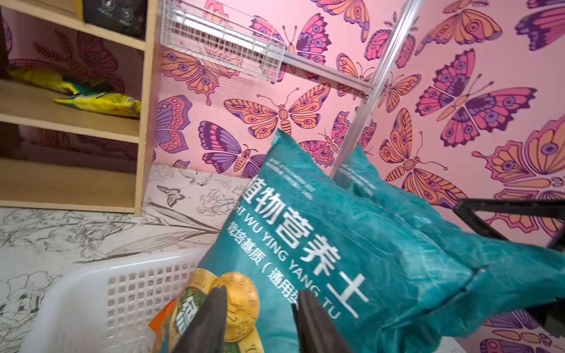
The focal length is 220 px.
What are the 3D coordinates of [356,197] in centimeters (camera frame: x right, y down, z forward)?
(6.7, 1.8, 20.8)

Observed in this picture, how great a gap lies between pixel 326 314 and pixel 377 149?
2.552ft

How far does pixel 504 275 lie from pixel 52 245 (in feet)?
1.82

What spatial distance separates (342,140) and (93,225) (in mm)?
812

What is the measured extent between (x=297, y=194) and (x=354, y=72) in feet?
2.31

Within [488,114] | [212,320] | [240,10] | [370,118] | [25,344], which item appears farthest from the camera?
[370,118]

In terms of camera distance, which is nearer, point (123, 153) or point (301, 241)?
point (301, 241)

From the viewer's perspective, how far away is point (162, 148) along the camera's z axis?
65.3cm

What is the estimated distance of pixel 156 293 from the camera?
27.3cm

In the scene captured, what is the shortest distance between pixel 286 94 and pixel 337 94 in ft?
0.65

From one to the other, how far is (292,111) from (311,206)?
1.975 feet

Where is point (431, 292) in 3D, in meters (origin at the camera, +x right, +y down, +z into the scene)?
(0.099, 0.073, 0.155)

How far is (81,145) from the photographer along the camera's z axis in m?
0.57

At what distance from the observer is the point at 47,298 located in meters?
0.18

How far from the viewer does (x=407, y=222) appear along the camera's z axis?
7.66 inches

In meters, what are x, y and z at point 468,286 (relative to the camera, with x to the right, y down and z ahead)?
(0.121, 0.067, 0.154)

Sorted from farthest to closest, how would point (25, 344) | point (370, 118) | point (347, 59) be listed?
1. point (370, 118)
2. point (347, 59)
3. point (25, 344)

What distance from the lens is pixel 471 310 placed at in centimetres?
16.4

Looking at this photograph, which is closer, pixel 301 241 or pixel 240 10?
pixel 301 241

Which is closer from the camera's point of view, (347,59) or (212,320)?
(212,320)

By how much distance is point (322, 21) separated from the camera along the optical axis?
675 mm

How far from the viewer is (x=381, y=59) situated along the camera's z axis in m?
0.79

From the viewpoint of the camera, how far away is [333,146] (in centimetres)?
89.0
